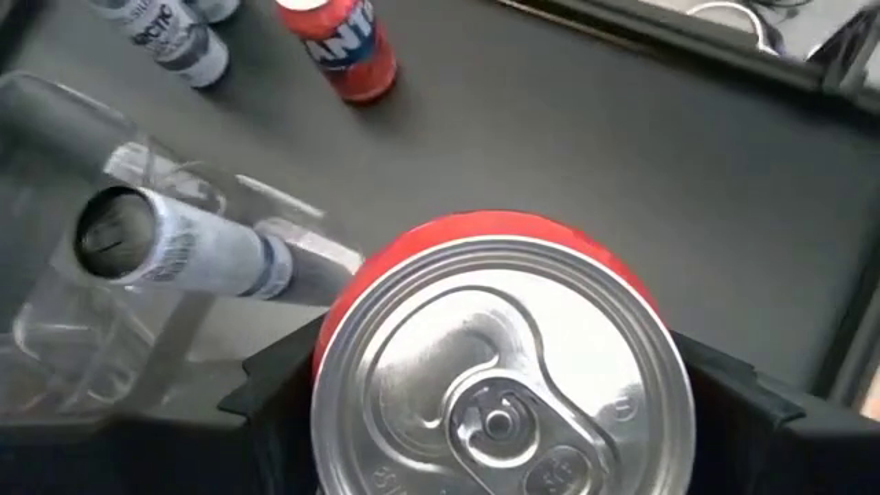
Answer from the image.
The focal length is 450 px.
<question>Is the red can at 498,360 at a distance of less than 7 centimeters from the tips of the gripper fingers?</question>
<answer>Yes.</answer>
